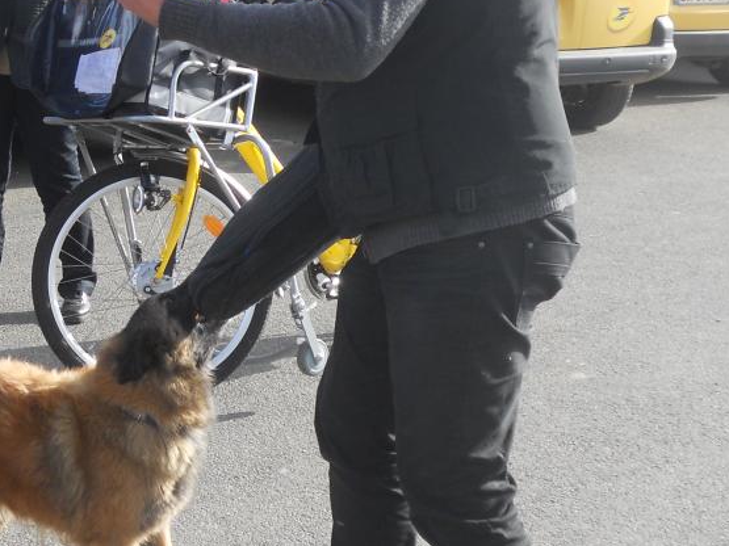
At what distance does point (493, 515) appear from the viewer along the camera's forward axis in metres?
3.12

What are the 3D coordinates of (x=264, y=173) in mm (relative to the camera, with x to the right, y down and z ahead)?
(-371, -368, 5865)

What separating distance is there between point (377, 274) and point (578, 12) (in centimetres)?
774

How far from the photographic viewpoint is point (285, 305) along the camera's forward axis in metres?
6.59

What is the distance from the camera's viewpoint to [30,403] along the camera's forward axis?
3.63 meters

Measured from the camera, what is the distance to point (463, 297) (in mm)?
3034

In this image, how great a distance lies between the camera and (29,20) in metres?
6.20

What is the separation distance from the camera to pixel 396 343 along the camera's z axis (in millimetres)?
3124

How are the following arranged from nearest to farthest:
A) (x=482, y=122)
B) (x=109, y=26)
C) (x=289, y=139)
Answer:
(x=482, y=122), (x=109, y=26), (x=289, y=139)

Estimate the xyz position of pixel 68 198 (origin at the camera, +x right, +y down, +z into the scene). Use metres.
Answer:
(-1.10, -0.28, 5.79)

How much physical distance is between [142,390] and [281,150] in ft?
23.9

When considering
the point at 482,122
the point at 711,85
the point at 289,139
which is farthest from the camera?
the point at 711,85

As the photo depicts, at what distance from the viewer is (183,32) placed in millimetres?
2904

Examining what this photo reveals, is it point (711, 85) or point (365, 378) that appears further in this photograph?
point (711, 85)

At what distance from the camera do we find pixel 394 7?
2.81 metres

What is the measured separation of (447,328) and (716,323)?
4143mm

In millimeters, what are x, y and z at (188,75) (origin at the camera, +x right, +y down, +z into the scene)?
(-640, -720, 5727)

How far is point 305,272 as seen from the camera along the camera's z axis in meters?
5.87

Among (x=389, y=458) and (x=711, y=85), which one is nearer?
(x=389, y=458)

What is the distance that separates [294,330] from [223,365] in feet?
2.72

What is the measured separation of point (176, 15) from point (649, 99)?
1129 centimetres

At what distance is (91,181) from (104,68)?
415 millimetres
